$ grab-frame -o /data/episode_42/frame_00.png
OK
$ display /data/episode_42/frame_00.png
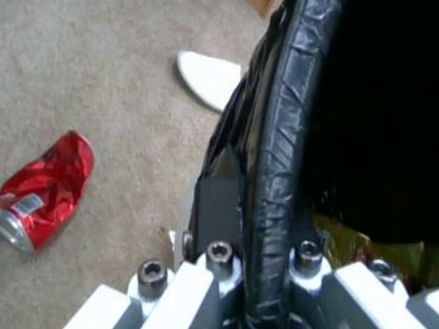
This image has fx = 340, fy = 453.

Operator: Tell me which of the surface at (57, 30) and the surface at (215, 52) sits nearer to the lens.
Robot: the surface at (57, 30)
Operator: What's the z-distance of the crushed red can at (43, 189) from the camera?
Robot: around 385 millimetres
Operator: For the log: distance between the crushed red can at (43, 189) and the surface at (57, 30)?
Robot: around 284 millimetres
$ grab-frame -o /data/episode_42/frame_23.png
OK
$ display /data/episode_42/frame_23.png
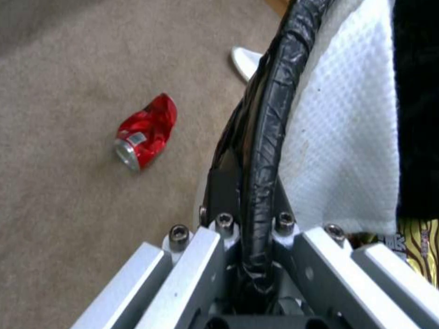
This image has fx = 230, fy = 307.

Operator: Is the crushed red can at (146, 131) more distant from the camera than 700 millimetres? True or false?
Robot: false
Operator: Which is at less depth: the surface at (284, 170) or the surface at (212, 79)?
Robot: the surface at (284, 170)
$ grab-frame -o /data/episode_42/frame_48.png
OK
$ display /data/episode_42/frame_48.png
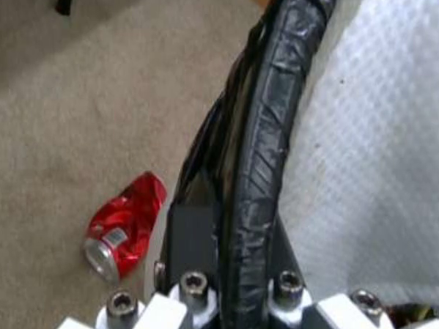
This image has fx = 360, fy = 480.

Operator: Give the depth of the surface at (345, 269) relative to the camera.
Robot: around 154 millimetres
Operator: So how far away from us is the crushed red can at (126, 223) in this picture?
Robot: around 446 millimetres
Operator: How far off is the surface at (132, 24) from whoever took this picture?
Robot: around 755 millimetres
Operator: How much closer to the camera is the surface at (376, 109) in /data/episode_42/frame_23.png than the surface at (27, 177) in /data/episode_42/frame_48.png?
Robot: 344 millimetres
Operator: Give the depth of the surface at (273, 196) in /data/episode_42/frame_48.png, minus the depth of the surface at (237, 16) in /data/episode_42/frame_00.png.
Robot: -916 millimetres
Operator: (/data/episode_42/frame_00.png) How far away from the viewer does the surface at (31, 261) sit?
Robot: around 380 millimetres
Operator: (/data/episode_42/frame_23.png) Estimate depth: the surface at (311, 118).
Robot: around 115 millimetres
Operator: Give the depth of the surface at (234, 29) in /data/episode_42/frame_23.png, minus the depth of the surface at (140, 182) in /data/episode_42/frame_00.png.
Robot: 263 millimetres
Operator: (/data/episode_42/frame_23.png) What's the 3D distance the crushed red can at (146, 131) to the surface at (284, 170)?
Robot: around 323 millimetres
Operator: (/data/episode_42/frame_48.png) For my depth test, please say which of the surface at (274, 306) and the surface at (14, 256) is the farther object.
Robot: the surface at (14, 256)
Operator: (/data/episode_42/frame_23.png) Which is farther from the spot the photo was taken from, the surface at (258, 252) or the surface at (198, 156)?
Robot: the surface at (198, 156)
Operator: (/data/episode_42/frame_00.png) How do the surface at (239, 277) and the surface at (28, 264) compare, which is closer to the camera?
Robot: the surface at (239, 277)
